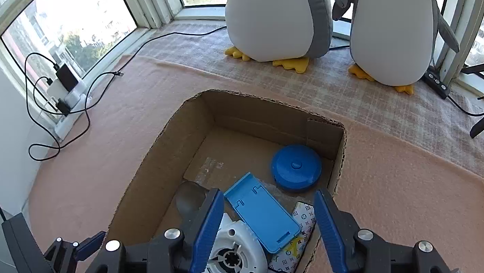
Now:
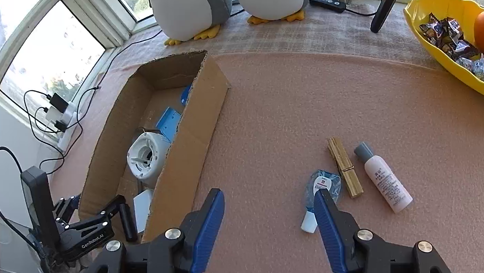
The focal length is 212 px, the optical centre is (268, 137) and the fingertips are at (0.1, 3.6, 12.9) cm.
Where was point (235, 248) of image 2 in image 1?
out of view
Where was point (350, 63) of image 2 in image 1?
[457, 175]
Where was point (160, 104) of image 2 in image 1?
[226, 155]
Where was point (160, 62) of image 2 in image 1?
[247, 100]
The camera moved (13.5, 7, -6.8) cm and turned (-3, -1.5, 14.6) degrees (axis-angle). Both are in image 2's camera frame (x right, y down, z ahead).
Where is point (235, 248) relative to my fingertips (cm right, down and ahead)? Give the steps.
Same point in image 1: out of view, so can't triangulate
Estimated depth ≈ 18.5 cm
Right of the camera ≈ -3.2 cm
Down from the camera ≈ 10.8 cm
Offset = (right, down, depth) − fingertips = (-3.2, 10.8, 18.5) − (0.1, 3.6, 12.9) = (-3.3, 7.2, 5.6) cm
Between the fingers? no
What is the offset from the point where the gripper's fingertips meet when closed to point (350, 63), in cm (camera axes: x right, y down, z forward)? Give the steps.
Same point in image 1: (457, 175)
Lens distortion: too large to triangulate
Estimated depth ≈ 24.2 cm
Right of the camera ≈ 10.4 cm
Down from the camera ≈ -9.4 cm
Offset = (right, down, depth) − fingertips = (10.4, -9.4, 24.2) − (0.1, 3.6, 12.9) = (10.3, -13.0, 11.3) cm
Between the fingers? no
